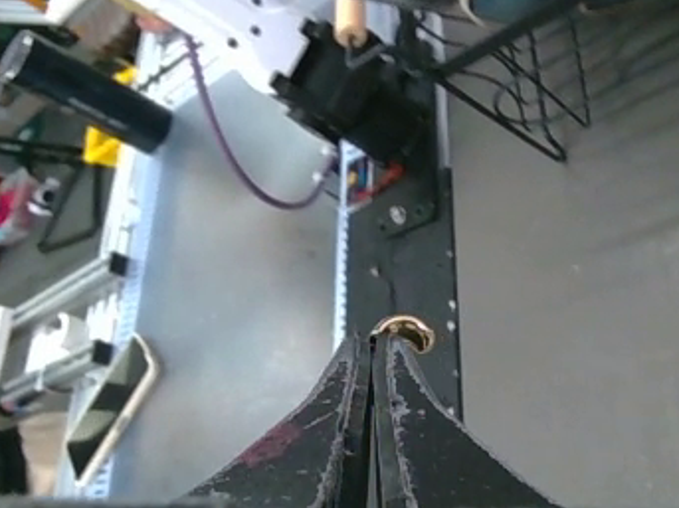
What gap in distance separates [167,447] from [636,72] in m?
0.569

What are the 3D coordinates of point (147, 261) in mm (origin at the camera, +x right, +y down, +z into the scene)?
(-235, 10, 975)

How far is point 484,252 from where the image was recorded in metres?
0.592

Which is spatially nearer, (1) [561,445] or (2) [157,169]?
(1) [561,445]

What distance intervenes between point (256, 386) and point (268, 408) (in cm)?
3.2

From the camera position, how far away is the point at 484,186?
0.616m

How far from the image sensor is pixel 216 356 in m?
0.795

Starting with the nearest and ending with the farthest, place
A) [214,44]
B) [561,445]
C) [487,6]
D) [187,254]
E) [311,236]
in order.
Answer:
[487,6]
[561,445]
[214,44]
[311,236]
[187,254]

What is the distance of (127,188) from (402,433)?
1040 millimetres

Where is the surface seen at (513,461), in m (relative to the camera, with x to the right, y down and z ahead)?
(0.116, 0.138, 0.509)

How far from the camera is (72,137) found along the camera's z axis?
11.367ft

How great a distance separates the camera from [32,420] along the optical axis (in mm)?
1158

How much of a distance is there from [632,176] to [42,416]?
921 mm

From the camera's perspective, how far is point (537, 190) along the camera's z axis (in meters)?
0.575

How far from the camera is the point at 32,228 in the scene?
3.582m

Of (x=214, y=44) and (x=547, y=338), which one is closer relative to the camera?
(x=547, y=338)

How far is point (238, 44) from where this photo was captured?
1.903 ft
